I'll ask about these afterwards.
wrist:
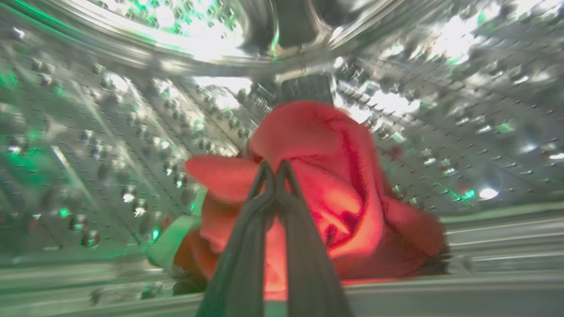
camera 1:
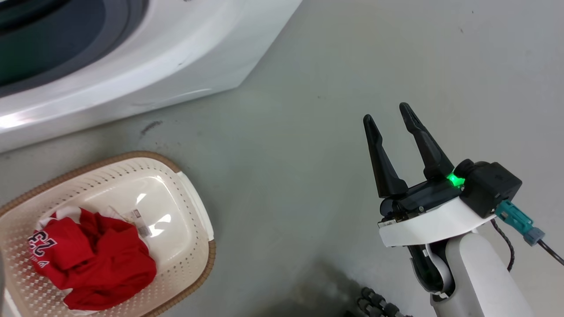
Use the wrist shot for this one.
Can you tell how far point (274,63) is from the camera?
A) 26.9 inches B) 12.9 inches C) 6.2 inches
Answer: B
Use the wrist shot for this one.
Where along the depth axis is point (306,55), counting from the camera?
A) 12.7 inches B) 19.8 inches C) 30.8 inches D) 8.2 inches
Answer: A
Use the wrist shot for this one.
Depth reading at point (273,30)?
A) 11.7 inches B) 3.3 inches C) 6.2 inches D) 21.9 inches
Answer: A
